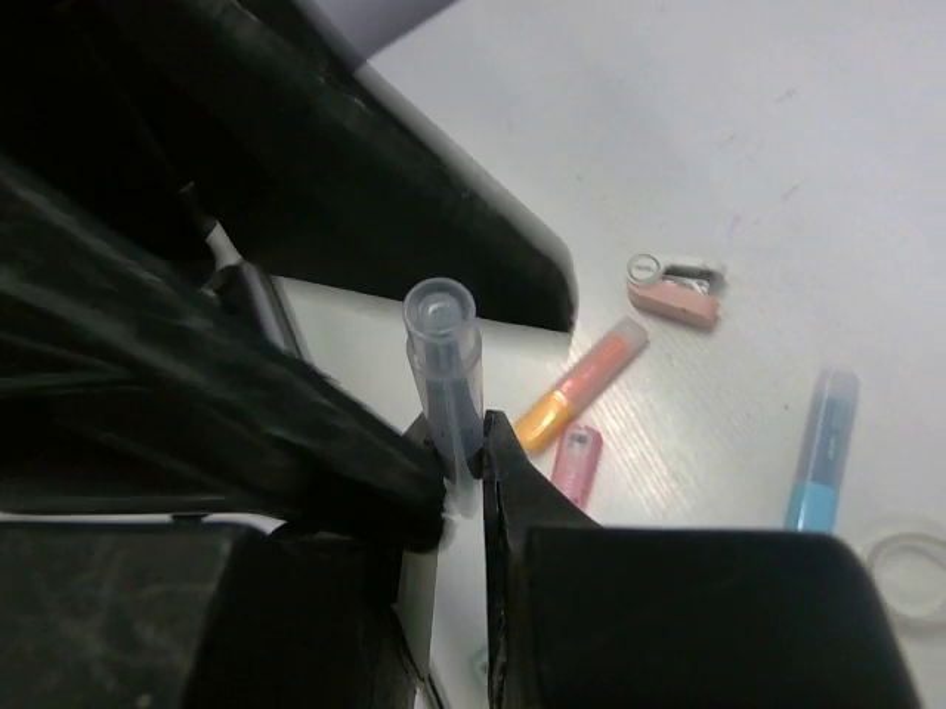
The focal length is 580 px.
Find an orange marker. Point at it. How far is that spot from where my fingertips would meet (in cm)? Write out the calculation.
Where the fingertips would meet: pixel (463, 424), depth ≈ 14.9 cm
Orange marker: pixel (612, 353), depth ≈ 39.6 cm
Forward = object depth - fingertip depth = 39.6 - 14.9 = 24.7 cm
Right of the fingertips ≈ 9.2 cm
Down from the fingertips ≈ -1.7 cm
Distance = √(forward² + right² + down²) = √(24.7² + 9.2² + (-1.7)²) = 26.4 cm
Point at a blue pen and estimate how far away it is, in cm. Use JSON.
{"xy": [813, 508], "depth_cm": 32.8}
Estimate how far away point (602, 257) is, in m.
0.438
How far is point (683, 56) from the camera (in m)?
0.482
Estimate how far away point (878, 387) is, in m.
0.354
